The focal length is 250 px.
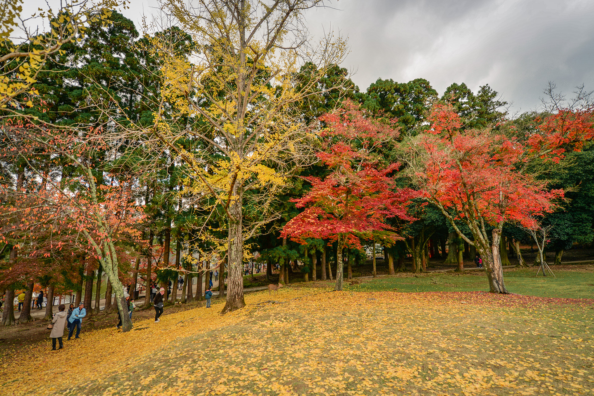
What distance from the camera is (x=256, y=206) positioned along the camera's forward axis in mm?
13805

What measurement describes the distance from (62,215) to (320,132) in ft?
25.7

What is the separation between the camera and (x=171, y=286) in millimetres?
26625

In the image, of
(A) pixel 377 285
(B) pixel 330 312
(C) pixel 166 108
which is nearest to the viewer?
(B) pixel 330 312

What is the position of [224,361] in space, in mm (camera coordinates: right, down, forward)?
(-1457, 3276, 5066)

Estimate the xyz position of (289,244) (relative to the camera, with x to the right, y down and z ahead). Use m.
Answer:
(-0.58, 3.56, 19.34)

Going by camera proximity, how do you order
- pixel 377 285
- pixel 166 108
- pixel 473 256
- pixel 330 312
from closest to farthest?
pixel 330 312
pixel 166 108
pixel 377 285
pixel 473 256

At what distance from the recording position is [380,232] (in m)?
15.1

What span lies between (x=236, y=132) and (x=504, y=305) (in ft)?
35.6

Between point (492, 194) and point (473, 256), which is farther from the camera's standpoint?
point (473, 256)

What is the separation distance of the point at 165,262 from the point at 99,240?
19.0 ft

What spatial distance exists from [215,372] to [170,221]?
530 inches

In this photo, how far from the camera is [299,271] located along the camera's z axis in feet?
98.7

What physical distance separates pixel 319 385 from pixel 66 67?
20.8 meters

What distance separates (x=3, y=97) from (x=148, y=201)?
14413mm

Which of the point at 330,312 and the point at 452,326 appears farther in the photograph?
the point at 330,312

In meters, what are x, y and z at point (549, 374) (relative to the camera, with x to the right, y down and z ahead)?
(4.09, 2.87, 4.11)

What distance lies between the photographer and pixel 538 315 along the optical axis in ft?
24.2

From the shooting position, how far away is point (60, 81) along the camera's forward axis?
46.0 ft

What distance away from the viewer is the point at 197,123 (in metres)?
13.1

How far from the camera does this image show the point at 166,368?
496cm

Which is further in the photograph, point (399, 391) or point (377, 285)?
point (377, 285)

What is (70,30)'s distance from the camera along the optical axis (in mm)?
3602
